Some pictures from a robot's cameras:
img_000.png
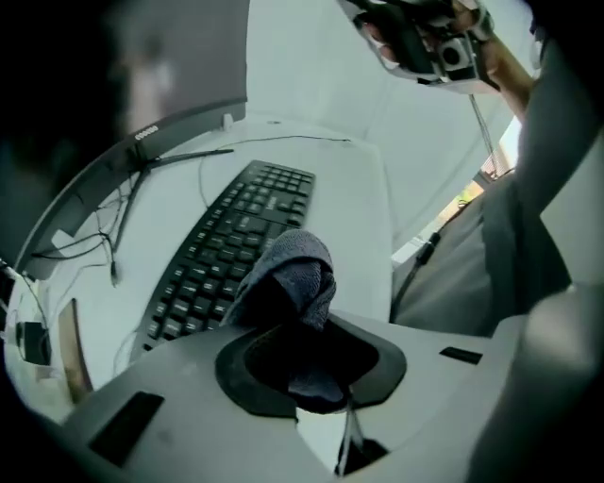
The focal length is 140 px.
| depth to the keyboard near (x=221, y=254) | 14 centimetres |
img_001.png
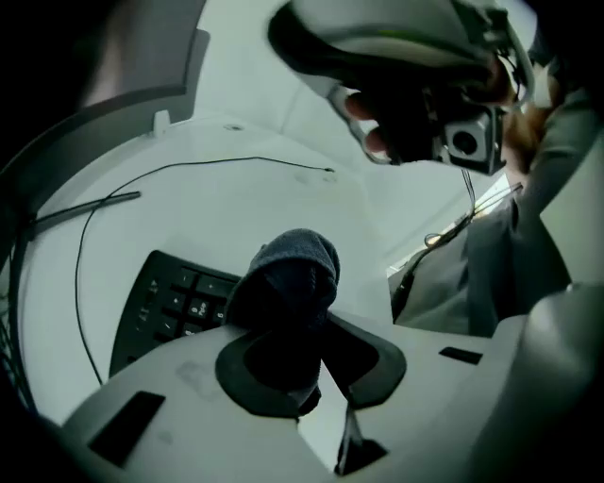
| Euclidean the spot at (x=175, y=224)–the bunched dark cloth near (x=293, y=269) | 15 centimetres |
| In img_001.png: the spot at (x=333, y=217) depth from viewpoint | 26 centimetres |
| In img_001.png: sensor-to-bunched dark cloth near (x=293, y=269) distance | 8 centimetres |
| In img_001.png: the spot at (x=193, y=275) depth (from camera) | 10 centimetres |
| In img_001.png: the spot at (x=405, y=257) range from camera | 79 centimetres |
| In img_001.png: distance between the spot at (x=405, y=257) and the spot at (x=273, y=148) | 92 centimetres |
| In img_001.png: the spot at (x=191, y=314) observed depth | 8 centimetres |
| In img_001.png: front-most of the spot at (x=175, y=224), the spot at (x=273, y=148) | the spot at (x=175, y=224) |
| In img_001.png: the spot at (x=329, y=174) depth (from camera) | 40 centimetres |
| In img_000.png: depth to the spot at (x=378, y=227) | 23 centimetres |
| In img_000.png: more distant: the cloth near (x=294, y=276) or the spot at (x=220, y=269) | the spot at (x=220, y=269) |
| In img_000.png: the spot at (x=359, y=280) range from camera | 17 centimetres |
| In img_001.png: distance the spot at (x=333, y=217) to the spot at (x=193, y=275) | 23 centimetres |
